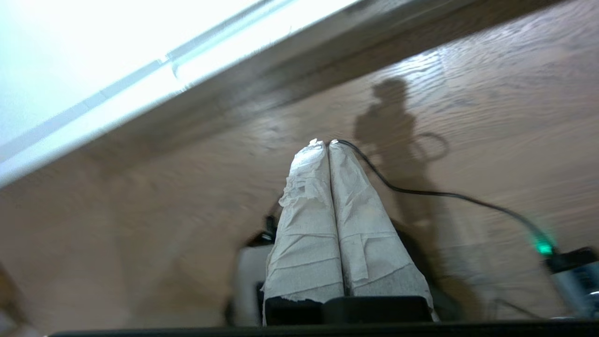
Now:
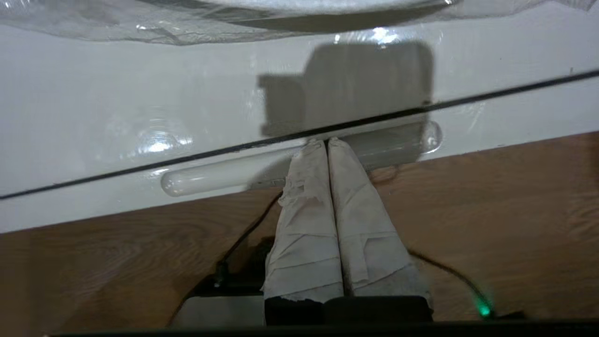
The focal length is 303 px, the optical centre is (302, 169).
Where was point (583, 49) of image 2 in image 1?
out of view
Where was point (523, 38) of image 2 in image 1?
out of view
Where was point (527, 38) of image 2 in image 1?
out of view
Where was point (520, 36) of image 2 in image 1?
out of view
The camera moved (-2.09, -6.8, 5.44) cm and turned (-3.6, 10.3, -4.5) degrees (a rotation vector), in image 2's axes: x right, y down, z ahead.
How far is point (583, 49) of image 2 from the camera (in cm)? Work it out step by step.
Match in image 1: out of view, so can't triangulate
Estimated depth ≈ 25.1 cm
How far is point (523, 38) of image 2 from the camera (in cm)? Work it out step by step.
Match in image 1: out of view, so can't triangulate
Estimated depth ≈ 25.4 cm
